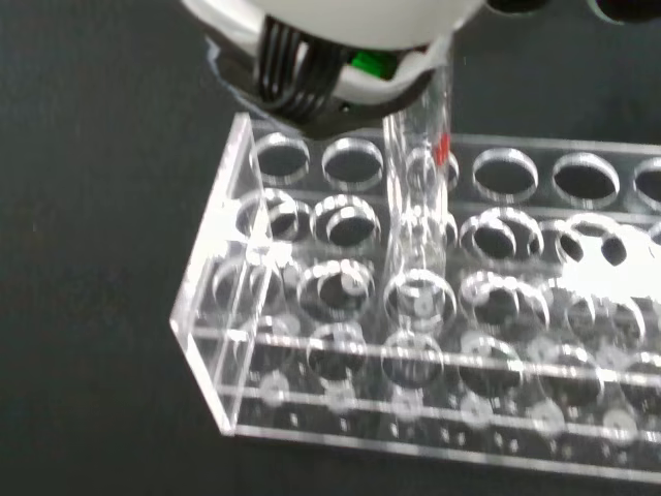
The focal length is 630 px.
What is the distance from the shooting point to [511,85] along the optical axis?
33.1 centimetres

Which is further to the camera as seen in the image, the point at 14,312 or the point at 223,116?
the point at 223,116

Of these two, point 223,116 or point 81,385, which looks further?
point 223,116

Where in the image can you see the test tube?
(417, 217)

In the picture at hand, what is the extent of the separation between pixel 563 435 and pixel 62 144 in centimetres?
26.2

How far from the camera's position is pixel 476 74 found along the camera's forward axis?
1.107 feet

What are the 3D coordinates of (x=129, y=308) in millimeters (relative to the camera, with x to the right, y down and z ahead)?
(-83, 24, 259)

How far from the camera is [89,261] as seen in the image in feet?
0.898

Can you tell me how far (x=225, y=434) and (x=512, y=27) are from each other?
0.896ft

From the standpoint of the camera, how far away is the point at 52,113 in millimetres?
330

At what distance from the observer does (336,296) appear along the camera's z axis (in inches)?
9.98

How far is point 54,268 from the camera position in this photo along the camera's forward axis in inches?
10.71

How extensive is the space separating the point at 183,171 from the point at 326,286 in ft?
0.326

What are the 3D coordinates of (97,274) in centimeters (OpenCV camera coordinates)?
(-10.0, 1.1, 26.9)

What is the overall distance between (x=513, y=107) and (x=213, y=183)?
0.509ft

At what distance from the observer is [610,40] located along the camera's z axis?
350 millimetres

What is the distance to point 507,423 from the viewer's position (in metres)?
0.221

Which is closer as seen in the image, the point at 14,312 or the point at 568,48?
the point at 14,312
